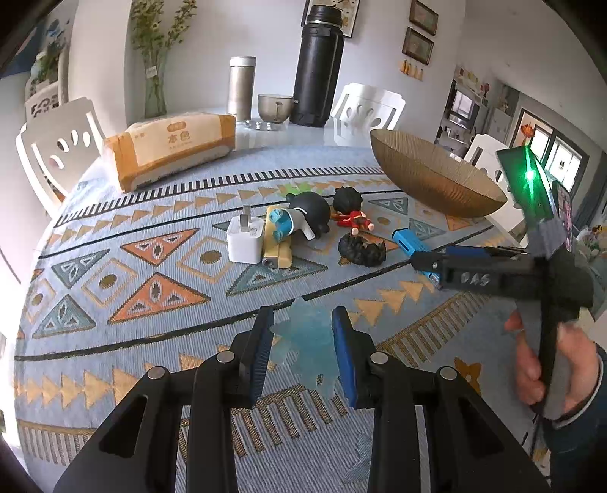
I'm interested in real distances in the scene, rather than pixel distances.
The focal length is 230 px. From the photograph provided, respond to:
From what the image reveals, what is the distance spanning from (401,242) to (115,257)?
28.7cm

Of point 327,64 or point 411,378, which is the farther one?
point 327,64

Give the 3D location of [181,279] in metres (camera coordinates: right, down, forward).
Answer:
(-0.094, 0.020, 0.166)

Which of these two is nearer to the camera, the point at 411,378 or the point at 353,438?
the point at 411,378

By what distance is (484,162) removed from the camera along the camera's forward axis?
22.76 inches

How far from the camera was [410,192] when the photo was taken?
299mm

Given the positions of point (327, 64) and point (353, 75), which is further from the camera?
point (353, 75)

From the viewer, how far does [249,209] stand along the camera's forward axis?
6.78 inches

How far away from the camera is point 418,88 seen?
3.507 feet

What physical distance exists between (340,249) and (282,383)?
12.2 cm

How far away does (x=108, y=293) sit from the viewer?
140 mm

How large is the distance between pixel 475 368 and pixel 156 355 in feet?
0.783

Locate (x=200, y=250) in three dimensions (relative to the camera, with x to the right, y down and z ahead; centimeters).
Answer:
(-8.8, -0.3, 19.1)

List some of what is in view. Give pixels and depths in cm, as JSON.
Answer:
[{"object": "translucent blue figurine", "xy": [312, 341], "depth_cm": 13.5}, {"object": "patterned tablecloth", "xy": [152, 266], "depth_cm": 17.0}, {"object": "white charger plug", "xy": [245, 241], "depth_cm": 17.2}]

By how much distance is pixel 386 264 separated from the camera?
8.33 inches

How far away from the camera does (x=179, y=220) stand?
0.216 m

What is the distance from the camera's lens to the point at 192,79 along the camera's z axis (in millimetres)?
644

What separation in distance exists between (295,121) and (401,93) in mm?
964
